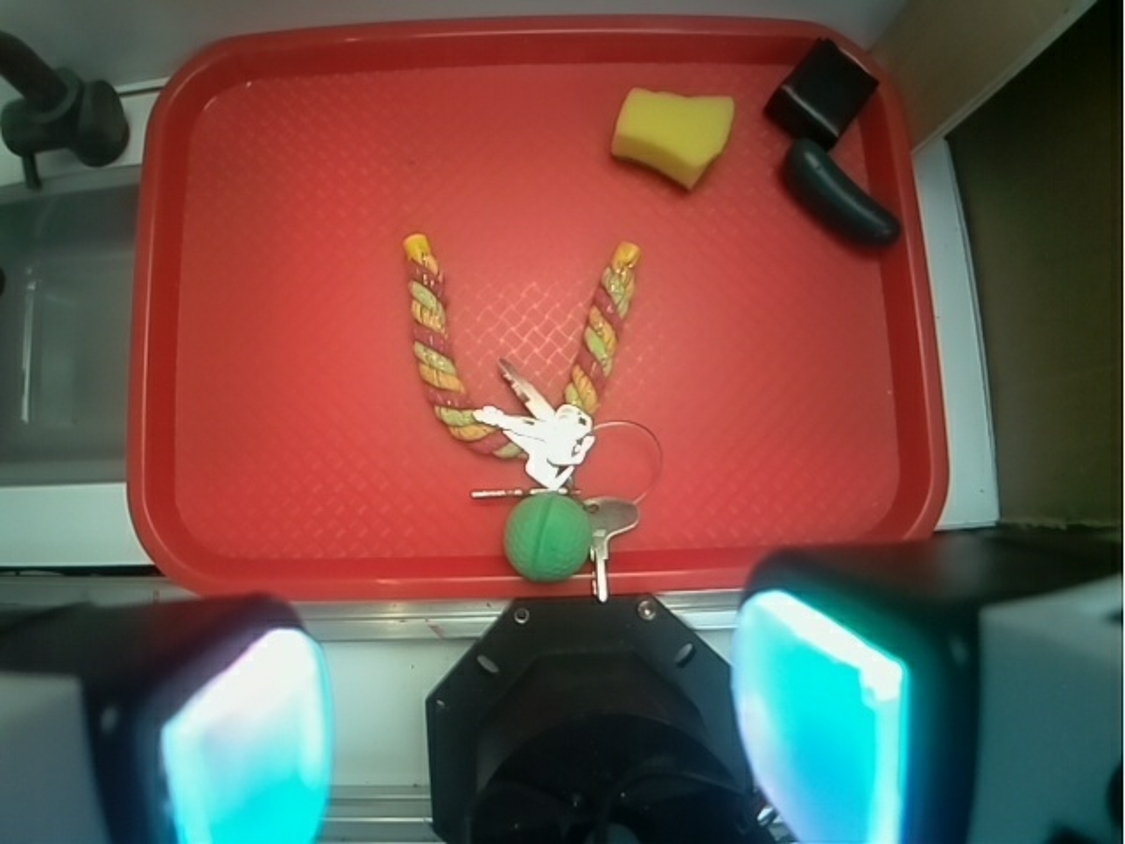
Give your best guess for how wide the green dimpled ball is.
0.038 meters
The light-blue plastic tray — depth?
I don't see the light-blue plastic tray anywhere in the frame.
Locate the silver keys with one point.
x=549, y=440
